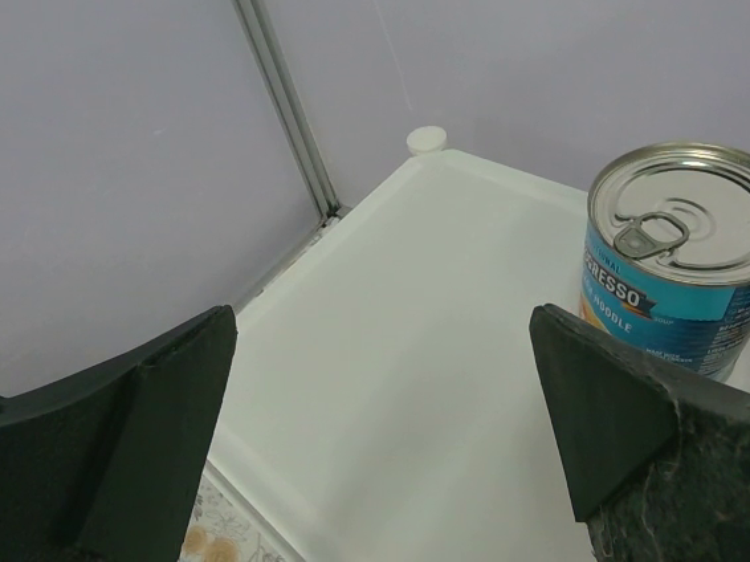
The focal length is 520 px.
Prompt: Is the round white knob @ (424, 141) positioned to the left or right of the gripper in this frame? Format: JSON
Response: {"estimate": "right"}

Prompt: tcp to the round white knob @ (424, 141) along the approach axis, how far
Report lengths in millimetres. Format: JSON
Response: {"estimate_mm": 283}

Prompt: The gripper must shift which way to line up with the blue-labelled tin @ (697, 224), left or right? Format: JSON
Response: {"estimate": "right"}

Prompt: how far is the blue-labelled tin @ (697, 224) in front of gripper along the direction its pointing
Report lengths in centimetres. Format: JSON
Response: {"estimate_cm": 6.8}

